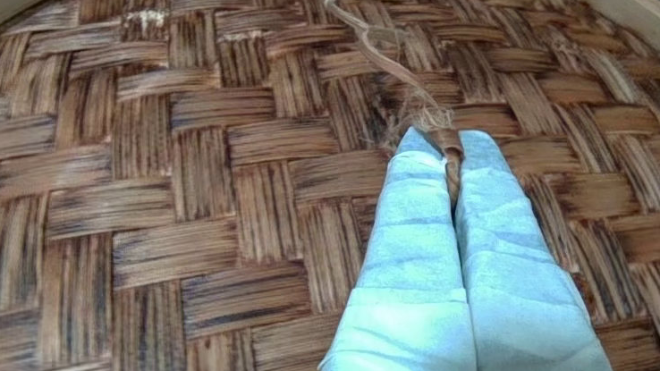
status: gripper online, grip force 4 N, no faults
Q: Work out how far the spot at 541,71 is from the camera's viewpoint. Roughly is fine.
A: 0.16m
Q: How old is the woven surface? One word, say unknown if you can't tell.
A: Unknown
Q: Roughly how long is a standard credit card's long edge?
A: A standard credit card is about 85.6 mm along its long edge.
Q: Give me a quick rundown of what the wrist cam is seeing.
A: The view looks onto a brown woven surface with a pale rim showing at the upper corners. Two fingers wrapped in light blue material reach in from the bottom right, with a thin, frayed tan strip at their tips. There are also a few small pale crumbs or flecks near the top left.
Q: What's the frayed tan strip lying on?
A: The brown woven surface
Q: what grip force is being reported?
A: 4 N
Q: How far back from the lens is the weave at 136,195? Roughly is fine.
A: 0.13m
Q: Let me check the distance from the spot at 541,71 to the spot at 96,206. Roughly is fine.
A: 0.12m
